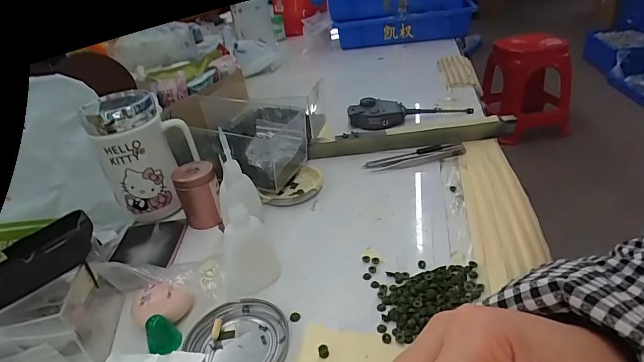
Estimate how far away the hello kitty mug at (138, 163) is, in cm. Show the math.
Opposite edges: (115, 92), (171, 215)
Actual size ≈ 15.5 cm
Size in pixels = √((171 - 115)² + (215 - 92)²) = 135 px
Focal length ≈ 390 px
Depth = focal length × actual size / size in pixels = 390 × 15.5 / 135 = 44.8 cm
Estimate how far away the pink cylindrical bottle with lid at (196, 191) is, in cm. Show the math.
Opposite edges: (189, 162), (211, 227)
Actual size ≈ 7.7 cm
Size in pixels = √((211 - 189)² + (227 - 162)²) = 69 px
Depth = focal length × actual size / size in pixels = 390 × 7.7 / 69 = 43.5 cm
